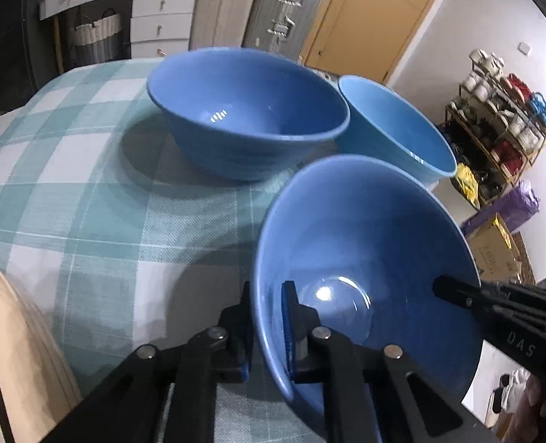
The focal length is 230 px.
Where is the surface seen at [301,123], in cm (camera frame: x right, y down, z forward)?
(2.9, -10.1, 22.3)

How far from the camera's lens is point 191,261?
6.35 inches

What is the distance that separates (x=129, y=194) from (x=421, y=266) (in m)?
0.254

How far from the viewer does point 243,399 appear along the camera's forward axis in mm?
119

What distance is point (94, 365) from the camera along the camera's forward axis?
0.099 metres

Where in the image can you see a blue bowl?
(366, 249)

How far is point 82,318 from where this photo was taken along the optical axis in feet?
0.369

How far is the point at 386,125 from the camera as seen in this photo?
0.929ft

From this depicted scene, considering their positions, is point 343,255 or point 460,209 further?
point 460,209

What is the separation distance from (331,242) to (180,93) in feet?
0.607

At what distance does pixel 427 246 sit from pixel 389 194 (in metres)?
0.054

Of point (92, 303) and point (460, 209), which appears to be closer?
point (92, 303)

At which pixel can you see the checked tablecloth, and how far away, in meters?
(94, 204), 0.159 meters

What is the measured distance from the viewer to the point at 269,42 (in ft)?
3.358

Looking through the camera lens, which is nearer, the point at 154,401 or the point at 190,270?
the point at 154,401

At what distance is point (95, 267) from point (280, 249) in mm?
139

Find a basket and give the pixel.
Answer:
(90, 34)

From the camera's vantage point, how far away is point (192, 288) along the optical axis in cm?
15.1

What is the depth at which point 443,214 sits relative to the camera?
0.144 metres

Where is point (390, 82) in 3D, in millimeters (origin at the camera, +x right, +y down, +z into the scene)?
(1182, -1409, 1808)
